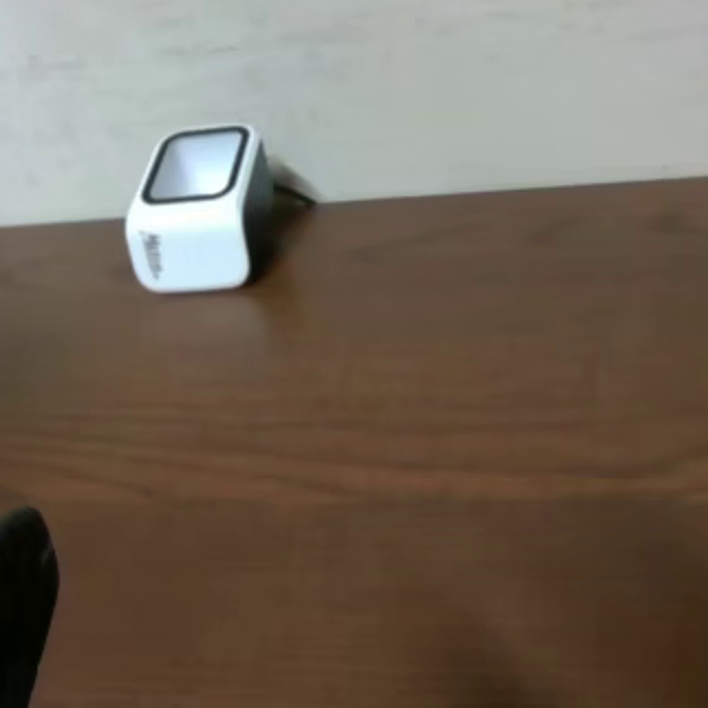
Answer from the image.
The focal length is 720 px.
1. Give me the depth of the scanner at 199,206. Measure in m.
Close to 0.484 metres.
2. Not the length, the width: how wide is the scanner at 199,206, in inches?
Somewhere near 3.9 inches.
